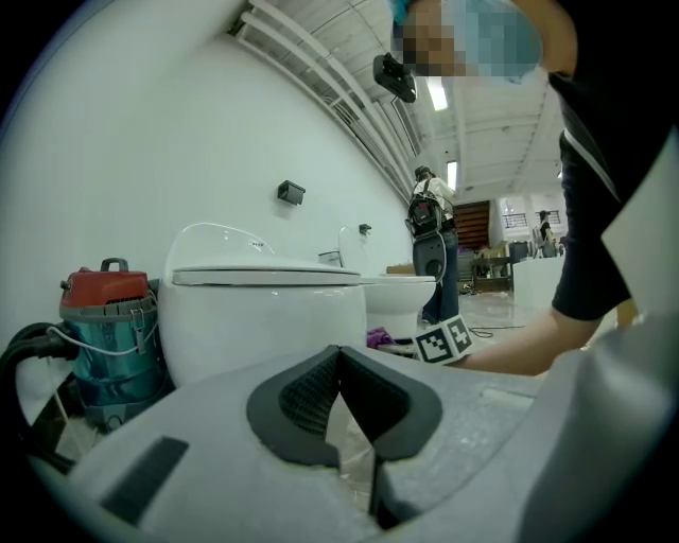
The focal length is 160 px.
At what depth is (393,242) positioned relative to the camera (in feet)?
9.859

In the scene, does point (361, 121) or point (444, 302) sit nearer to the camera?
point (444, 302)

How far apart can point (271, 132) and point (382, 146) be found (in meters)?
1.935

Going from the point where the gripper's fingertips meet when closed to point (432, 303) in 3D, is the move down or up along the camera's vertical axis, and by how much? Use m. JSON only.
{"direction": "down", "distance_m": 0.257}

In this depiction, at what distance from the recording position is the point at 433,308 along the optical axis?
129.7 cm

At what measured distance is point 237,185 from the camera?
31.71 inches

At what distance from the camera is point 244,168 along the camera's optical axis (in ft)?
2.731

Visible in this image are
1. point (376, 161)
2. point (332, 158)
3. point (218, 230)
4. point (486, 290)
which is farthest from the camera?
point (486, 290)

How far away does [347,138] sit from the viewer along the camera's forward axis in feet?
6.244

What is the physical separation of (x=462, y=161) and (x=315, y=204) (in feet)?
11.119

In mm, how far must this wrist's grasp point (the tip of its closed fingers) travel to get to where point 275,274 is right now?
99

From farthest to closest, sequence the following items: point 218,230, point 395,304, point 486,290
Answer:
point 486,290 > point 395,304 > point 218,230

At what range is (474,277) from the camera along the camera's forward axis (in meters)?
3.639

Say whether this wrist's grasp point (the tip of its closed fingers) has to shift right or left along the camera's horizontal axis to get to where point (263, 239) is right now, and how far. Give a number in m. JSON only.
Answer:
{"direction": "left", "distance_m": 0.492}

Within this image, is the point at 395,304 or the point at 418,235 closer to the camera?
the point at 395,304

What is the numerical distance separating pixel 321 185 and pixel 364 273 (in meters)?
0.942

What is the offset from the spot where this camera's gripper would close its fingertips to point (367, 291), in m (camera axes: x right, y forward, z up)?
(0.146, 0.765, -0.068)

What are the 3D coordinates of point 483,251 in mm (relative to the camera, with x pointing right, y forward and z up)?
(4149, 3711, 505)

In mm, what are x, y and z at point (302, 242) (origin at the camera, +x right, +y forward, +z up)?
(-286, 1215, 210)

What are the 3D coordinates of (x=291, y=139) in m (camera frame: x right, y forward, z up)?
(-0.419, 1.127, 1.123)

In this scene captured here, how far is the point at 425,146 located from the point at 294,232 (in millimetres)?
3182

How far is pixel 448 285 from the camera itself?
1.230 metres

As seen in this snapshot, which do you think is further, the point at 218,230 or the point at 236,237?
the point at 236,237

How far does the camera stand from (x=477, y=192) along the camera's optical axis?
3.521m

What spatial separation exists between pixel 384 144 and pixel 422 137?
0.883m

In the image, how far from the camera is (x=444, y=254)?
1.200m

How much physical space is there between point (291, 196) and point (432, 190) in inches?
50.14
